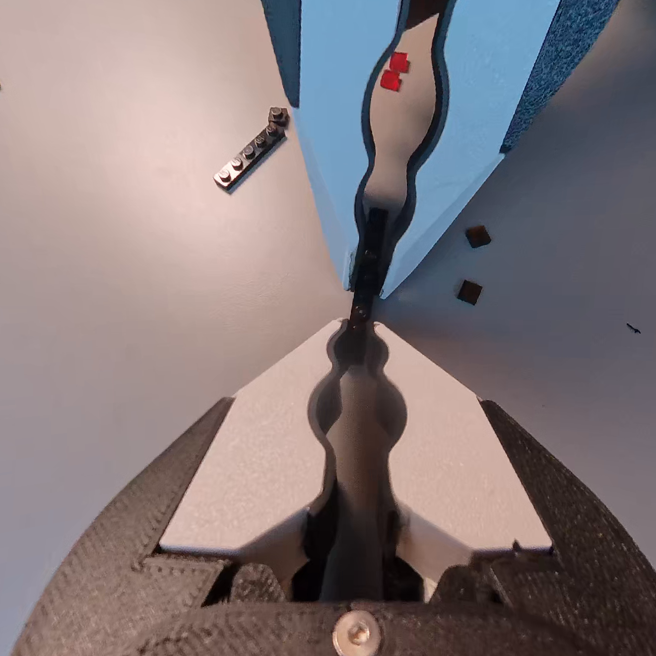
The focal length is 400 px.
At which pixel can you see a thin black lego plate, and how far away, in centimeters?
(365, 279), 16.0 centimeters

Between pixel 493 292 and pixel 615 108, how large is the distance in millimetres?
117

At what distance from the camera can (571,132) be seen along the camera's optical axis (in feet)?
0.62

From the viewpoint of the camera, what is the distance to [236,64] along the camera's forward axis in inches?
8.68

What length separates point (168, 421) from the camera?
0.15 m

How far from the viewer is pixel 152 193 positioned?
19.5 centimetres

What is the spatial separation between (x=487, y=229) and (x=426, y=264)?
0.03 metres

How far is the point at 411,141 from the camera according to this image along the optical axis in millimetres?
194

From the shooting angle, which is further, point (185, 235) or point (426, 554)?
point (185, 235)

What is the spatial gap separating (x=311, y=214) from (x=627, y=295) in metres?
0.14

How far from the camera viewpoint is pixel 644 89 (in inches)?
7.59

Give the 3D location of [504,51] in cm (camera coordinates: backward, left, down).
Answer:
(-10.7, -4.7, -7.1)

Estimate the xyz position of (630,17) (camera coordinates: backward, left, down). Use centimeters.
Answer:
(-21.1, -15.9, -16.0)

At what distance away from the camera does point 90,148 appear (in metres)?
0.21

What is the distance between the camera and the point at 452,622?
0.05m

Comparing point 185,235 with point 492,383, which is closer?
point 492,383

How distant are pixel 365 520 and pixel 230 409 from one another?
0.241 ft

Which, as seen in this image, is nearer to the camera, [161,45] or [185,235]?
[185,235]
